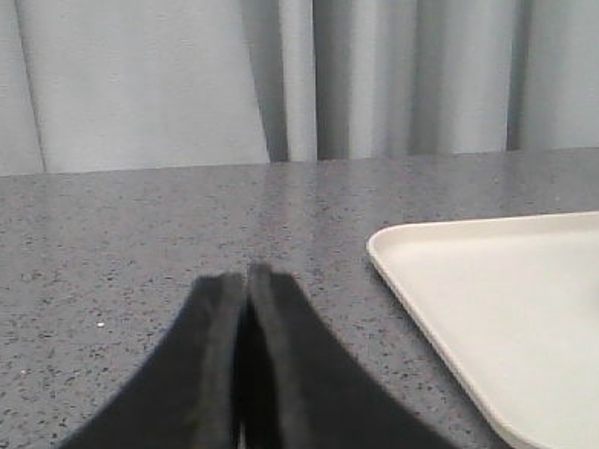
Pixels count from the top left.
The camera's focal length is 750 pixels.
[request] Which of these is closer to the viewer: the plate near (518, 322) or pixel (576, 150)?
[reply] plate near (518, 322)
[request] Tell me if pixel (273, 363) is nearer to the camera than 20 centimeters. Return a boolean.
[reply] True
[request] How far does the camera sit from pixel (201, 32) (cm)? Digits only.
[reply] 60.1
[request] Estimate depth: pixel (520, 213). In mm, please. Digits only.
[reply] 525
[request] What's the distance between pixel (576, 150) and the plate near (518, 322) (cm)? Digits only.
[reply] 35.0
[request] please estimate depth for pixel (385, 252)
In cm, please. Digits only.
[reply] 44.8
